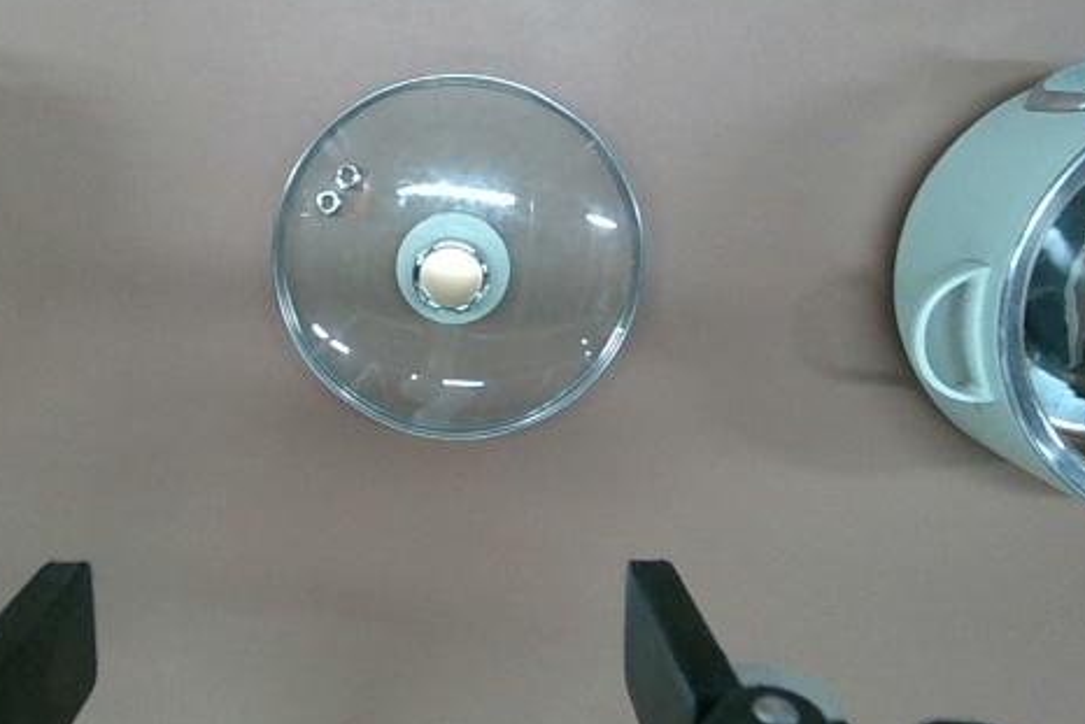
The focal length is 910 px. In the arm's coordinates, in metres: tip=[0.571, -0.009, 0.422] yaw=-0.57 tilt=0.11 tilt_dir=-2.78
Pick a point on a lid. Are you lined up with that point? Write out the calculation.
Lid: pixel (462, 243)
Spot straight below the gripper: (444, 226)
Offset right in the picture ≈ 0.011 m
Offset up in the picture ≈ -0.010 m
Picture right, in the arm's axes = (cos(yaw), sin(yaw)) = (cos(-0.57), sin(-0.57)) = (0.842, -0.540)
Picture up, in the arm's axes = (-sin(yaw), cos(yaw)) = (0.540, 0.842)
Move = offset right · picture right + offset up · picture up = 0.011 · (0.842, -0.540) + (-0.010) · (0.540, 0.842) = (0.004, -0.014) m
New position = tip + move = (0.571, -0.009) + (0.004, -0.014) = (0.575, -0.023) m
Length of the move = √(0.004² + (-0.014)²) = 0.015 m
Lined up (within 0.02 m)? 0.015 < 0.02, so yes
